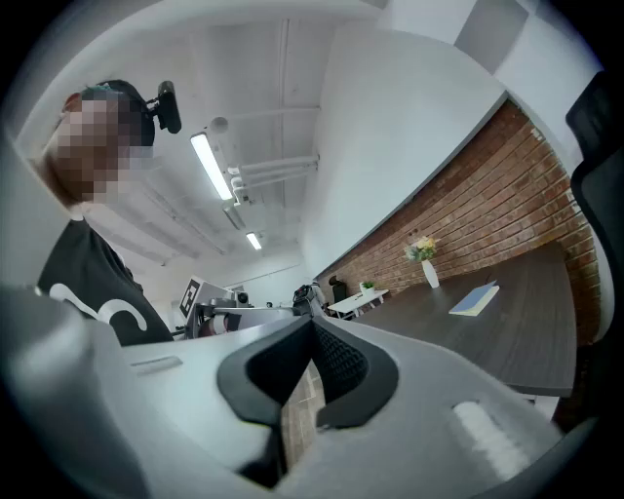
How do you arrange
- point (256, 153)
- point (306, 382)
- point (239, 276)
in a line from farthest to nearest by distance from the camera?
point (239, 276) > point (256, 153) > point (306, 382)

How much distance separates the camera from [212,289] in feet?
0.594

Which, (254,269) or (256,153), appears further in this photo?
(254,269)

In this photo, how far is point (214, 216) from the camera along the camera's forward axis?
3049mm

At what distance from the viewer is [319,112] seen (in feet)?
4.972

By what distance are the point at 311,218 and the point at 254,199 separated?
1267 mm

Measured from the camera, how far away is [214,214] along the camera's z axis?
300.6cm

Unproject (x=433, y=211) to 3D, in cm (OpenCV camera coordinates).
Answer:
(85.6, -25.3, 86.9)

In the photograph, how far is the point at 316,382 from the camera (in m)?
1.460

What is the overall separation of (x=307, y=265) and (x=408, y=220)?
13.460ft

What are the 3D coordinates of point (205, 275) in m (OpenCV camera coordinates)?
(-3.724, 0.998, 4.364)

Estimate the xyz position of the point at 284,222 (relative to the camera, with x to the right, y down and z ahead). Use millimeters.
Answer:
(-808, -655, 3993)

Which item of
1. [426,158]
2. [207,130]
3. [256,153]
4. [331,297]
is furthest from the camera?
[331,297]

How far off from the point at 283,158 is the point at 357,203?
4.888ft

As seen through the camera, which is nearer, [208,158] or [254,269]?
[208,158]

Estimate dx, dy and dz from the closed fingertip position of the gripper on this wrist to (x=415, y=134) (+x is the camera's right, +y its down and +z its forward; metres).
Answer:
(0.638, -0.748, 0.561)

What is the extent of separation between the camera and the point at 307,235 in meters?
3.915

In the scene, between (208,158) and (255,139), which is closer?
(208,158)

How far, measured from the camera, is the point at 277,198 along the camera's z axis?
2.964 m

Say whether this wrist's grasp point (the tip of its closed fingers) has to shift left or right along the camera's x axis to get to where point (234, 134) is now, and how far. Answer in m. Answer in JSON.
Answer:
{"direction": "left", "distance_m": 1.013}

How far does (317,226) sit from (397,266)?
1.854 metres

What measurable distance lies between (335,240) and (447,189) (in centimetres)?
169.2

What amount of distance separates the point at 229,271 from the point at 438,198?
5.534 metres

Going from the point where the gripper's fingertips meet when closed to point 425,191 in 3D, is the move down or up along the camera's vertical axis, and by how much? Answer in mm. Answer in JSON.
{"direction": "up", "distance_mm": 449}

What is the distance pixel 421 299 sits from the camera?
0.811 meters

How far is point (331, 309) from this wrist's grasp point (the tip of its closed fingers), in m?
2.052

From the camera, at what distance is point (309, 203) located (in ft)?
9.781
